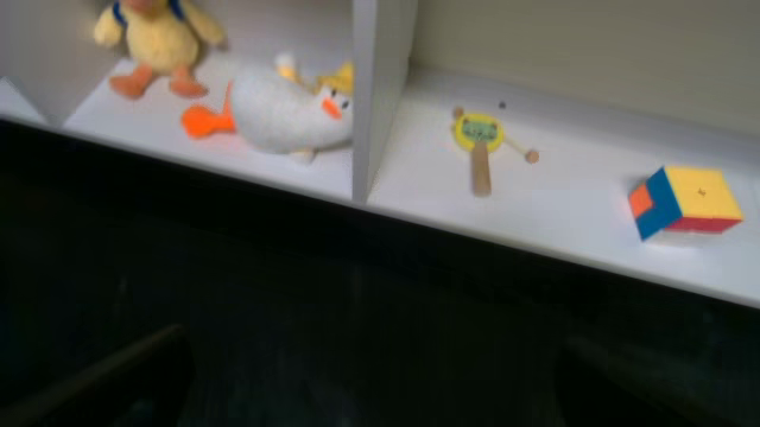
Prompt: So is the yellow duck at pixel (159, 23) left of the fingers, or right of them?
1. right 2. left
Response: 2. left

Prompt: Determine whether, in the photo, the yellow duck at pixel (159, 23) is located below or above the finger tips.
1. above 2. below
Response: 1. above

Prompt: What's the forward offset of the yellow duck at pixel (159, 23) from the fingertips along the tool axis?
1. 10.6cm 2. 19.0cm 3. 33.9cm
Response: 3. 33.9cm

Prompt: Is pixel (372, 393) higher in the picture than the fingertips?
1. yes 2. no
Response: 2. no

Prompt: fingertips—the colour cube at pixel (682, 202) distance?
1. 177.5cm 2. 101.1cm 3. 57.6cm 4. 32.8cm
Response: 4. 32.8cm

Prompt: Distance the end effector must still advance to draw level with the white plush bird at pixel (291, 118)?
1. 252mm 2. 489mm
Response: 1. 252mm

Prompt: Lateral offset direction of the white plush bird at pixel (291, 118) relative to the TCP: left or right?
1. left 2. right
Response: 1. left

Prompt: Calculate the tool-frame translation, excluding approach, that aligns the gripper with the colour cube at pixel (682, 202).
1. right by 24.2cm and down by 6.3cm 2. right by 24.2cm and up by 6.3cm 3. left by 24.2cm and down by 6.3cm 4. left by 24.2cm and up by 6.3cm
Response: 1. right by 24.2cm and down by 6.3cm

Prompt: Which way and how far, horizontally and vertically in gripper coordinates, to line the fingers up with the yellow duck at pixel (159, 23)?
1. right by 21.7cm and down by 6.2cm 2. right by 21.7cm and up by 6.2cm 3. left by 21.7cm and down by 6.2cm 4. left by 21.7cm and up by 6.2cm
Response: 4. left by 21.7cm and up by 6.2cm

